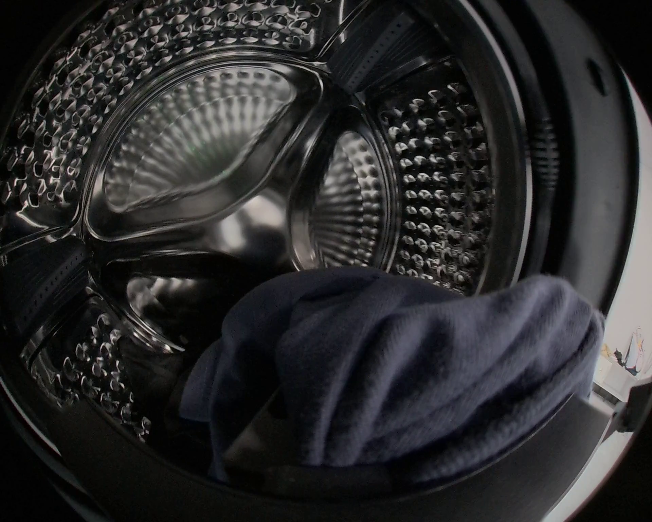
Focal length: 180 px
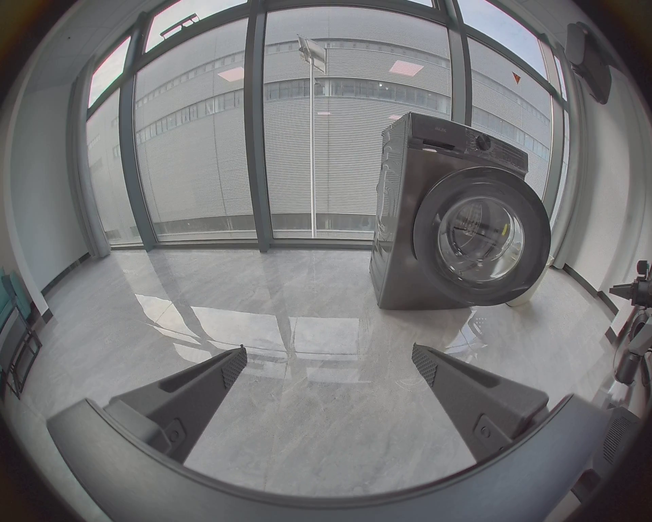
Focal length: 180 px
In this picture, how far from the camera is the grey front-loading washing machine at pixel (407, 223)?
It's roughly 60.3 cm from the lens.
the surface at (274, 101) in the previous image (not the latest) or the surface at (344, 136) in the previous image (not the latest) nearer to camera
the surface at (274, 101) in the previous image (not the latest)
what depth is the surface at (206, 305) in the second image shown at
About 84.3 cm from the camera.
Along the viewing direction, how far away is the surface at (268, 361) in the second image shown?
Maybe 60.3 cm.
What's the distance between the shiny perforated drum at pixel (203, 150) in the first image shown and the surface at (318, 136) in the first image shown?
approx 14.4 cm
